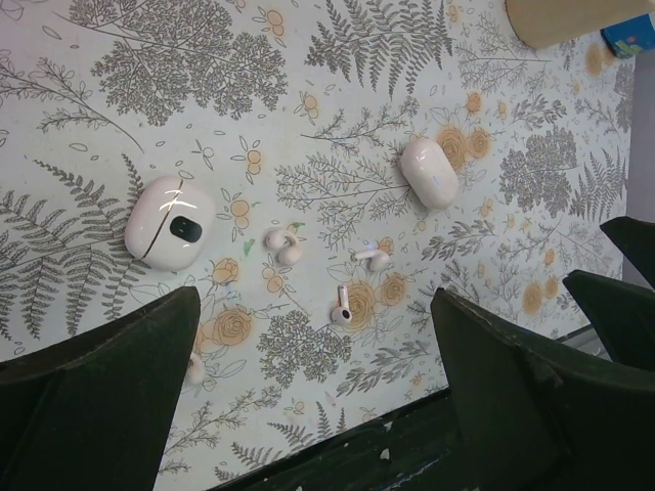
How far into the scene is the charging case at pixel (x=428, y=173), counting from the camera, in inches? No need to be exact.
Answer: 13 in.
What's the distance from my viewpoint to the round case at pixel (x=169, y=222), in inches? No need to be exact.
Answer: 9 in.
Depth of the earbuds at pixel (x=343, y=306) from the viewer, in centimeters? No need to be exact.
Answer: 32 cm.
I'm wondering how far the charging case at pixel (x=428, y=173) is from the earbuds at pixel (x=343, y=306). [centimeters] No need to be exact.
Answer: 13 cm.
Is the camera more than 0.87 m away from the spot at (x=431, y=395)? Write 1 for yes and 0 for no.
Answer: 0
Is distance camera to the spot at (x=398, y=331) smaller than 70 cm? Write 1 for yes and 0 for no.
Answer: 1
